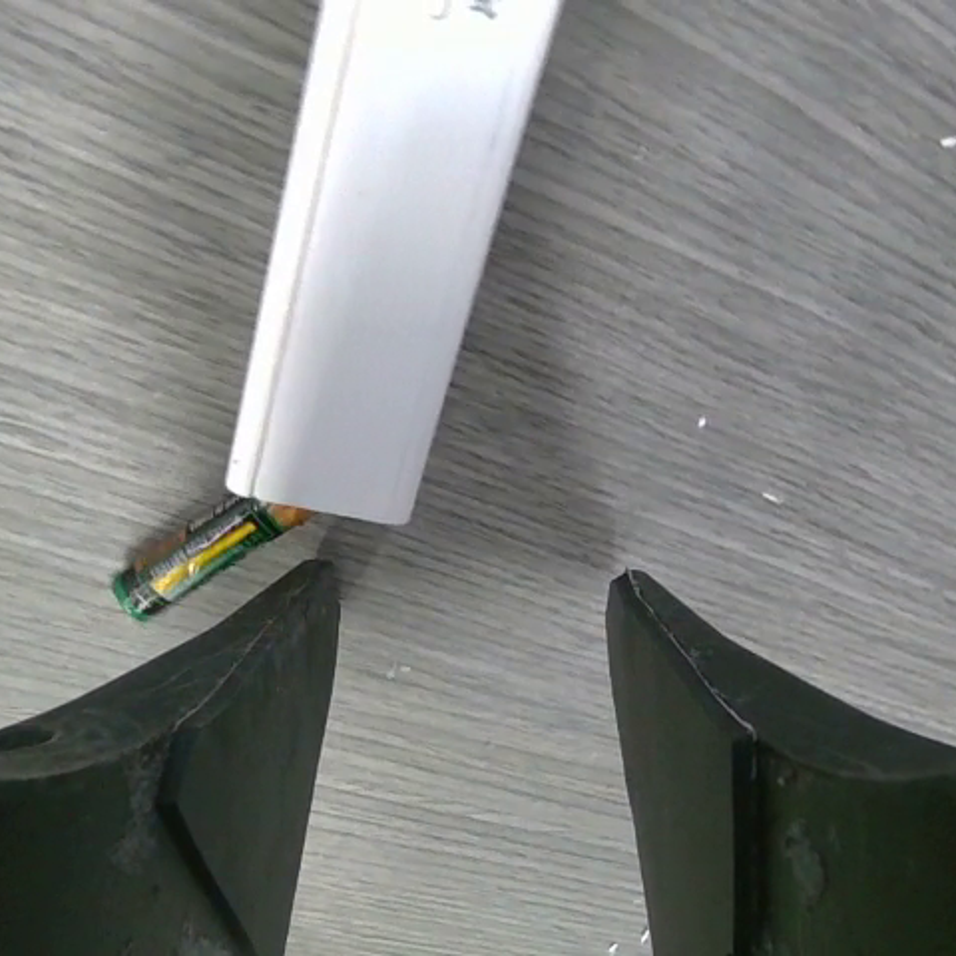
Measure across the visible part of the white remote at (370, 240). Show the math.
True size: about 2.4 cm
Endpoints: (279, 218), (482, 268)
Size in pixels = sqrt((482 - 279)^2 + (268 - 218)^2) = 209 px
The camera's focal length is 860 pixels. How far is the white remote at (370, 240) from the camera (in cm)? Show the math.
Depth = focal length * true size / size in pixels = 860 * 2.4 / 209 = 9.9 cm
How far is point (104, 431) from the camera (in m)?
0.14
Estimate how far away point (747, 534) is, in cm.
16.1
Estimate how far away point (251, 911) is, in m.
0.09
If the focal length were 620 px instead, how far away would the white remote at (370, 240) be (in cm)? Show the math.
Depth = focal length * true size / size in pixels = 620 * 2.4 / 209 = 7.1 cm
